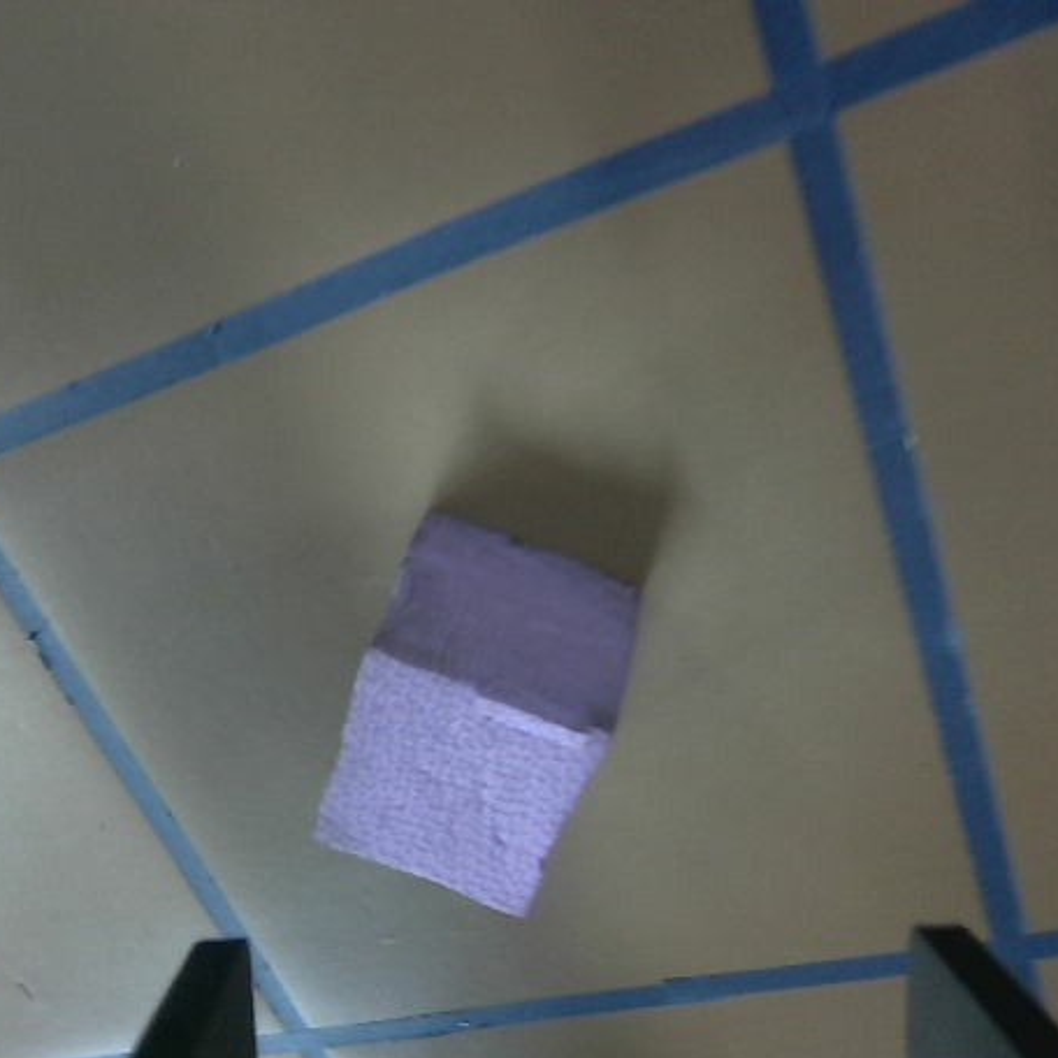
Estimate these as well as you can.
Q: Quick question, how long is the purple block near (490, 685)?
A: 8.0cm
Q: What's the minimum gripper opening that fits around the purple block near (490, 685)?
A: 5.3cm
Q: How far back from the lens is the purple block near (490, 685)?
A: 22.1cm
